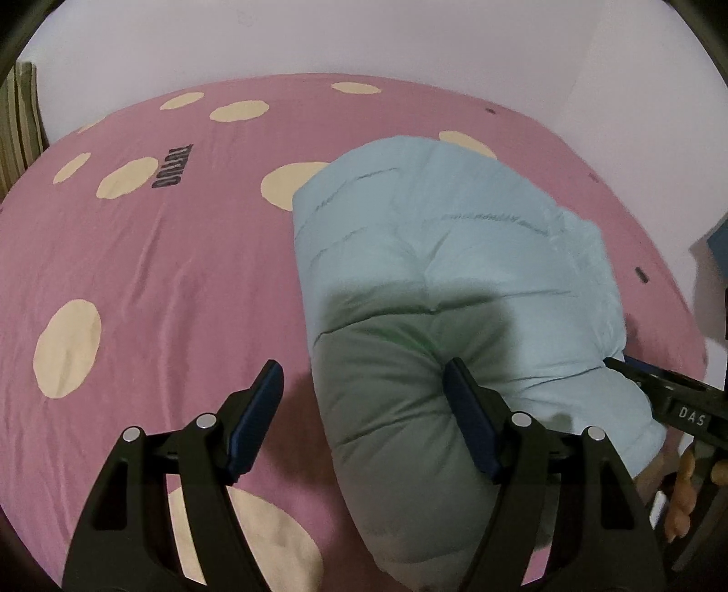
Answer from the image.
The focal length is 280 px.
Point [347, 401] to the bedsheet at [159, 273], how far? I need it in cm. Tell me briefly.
Best guess: 20.0 centimetres.
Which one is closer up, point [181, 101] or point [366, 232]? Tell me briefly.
point [366, 232]
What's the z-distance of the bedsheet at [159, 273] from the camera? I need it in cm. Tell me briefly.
Somewhere near 19.1 centimetres.
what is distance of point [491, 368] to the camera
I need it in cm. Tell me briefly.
About 10.3 centimetres from the camera.
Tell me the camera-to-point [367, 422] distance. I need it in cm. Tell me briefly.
Approximately 9.1 centimetres.
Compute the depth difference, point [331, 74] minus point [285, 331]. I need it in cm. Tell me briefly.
It's 35.9 centimetres farther away.
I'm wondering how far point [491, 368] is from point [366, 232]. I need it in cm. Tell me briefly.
Estimated: 8.2 centimetres.
